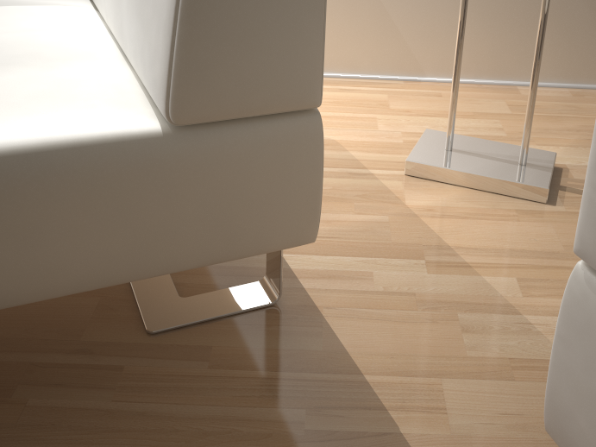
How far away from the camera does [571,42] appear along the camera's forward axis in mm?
1988

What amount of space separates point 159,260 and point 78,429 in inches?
9.4

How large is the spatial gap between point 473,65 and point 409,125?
1.26 feet

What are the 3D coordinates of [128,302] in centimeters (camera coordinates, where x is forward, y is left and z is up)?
(119, 25, -11)

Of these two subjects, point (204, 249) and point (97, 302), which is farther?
point (97, 302)

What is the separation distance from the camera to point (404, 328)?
115 centimetres

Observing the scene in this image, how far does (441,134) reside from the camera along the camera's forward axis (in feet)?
5.47

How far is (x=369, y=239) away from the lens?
4.45ft

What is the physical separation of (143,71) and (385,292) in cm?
55

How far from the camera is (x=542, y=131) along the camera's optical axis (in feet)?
5.85

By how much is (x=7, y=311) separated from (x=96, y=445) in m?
0.31

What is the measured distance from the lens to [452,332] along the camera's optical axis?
1145 millimetres

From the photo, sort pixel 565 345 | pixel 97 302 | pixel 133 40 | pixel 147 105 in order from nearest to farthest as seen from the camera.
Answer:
pixel 565 345 < pixel 147 105 < pixel 133 40 < pixel 97 302

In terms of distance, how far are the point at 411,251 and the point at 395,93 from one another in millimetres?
757

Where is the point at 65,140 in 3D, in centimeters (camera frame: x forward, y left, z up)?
(80, 24, 9)

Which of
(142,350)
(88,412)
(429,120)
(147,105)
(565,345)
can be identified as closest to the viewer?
(565,345)

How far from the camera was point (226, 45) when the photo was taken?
798mm

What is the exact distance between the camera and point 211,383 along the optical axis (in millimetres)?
1051

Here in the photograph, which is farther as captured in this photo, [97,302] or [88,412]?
[97,302]

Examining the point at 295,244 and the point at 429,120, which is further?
the point at 429,120

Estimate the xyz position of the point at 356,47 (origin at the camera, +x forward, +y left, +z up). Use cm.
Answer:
(203, -16, 48)

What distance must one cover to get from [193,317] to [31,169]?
43cm

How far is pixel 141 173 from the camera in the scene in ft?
2.74
